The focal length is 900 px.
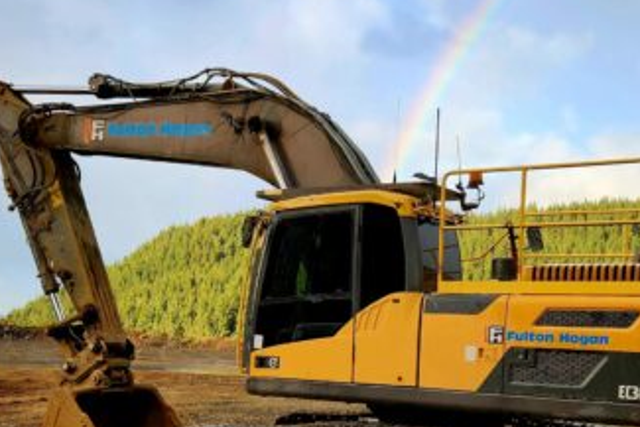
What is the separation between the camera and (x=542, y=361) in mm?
7548

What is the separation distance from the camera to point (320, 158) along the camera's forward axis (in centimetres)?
979

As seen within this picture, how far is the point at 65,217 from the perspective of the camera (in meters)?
11.6

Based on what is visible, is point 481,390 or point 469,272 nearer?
point 481,390

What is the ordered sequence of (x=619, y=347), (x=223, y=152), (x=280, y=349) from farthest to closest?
1. (x=223, y=152)
2. (x=280, y=349)
3. (x=619, y=347)

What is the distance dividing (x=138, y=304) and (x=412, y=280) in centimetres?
4144

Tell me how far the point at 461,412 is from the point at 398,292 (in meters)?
1.23

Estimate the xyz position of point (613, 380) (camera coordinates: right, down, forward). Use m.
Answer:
(2.33, 1.34, 7.30)

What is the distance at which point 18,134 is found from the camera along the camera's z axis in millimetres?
11880

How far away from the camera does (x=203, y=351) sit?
39.2 m

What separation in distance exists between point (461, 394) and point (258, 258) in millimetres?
2461

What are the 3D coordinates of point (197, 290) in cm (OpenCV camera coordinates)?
(-627, 394, 4589)

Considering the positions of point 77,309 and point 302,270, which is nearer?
point 302,270

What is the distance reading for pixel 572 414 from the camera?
735 centimetres

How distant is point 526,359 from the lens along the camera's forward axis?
24.9 feet

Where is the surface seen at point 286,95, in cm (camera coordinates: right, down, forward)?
(-38, -132, 1026)

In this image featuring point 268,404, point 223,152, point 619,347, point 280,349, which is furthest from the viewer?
point 268,404

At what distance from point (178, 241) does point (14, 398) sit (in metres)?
30.6

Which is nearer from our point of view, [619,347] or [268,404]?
[619,347]

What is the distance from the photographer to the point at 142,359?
3514 centimetres

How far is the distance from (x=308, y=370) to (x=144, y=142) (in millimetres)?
4243

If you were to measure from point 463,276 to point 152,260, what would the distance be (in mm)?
42677

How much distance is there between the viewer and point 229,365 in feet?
109
